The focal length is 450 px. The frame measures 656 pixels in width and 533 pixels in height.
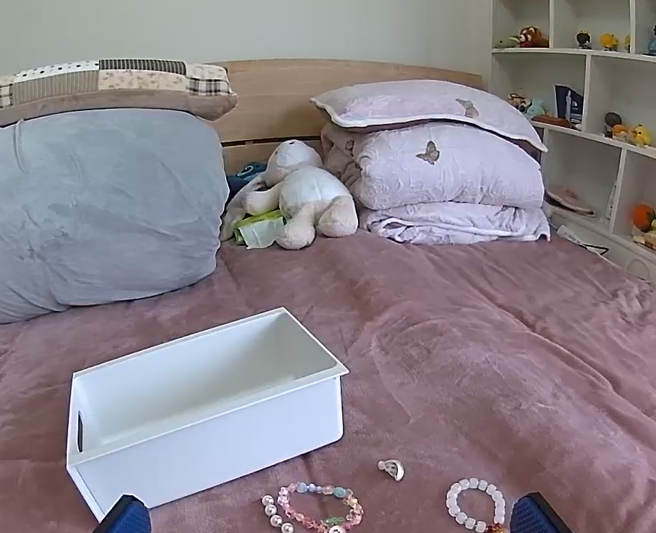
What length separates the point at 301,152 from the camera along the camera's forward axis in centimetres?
123.3

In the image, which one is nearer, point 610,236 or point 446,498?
point 446,498

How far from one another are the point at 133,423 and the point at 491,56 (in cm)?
180.9

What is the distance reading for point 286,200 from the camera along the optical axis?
113.8cm

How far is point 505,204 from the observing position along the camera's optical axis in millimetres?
1209

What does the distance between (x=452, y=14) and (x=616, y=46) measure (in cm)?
67.9

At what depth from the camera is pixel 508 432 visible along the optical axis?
1.457 feet

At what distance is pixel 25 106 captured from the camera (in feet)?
2.467

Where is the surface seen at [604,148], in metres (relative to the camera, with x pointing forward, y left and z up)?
(1.251, -0.902, 0.450)

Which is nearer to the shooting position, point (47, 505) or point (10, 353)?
point (47, 505)

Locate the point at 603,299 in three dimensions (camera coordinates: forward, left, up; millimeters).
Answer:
(892, -635, -43)

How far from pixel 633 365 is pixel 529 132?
0.824 meters

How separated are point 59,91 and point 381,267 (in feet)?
2.567

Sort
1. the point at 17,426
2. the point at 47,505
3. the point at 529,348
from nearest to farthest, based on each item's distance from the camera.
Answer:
the point at 47,505
the point at 17,426
the point at 529,348

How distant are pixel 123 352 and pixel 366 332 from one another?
15.67 inches

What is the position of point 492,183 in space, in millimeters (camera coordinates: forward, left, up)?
(1134, -434, 239)

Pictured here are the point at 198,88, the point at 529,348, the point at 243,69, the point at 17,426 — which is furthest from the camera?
the point at 243,69

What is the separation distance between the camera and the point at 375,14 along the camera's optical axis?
59.54 inches

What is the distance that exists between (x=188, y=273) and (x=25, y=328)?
0.359 meters

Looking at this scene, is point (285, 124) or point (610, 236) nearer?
point (610, 236)

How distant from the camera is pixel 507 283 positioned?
3.142 ft

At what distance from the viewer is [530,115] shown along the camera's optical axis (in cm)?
153.9

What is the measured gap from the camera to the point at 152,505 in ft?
1.238
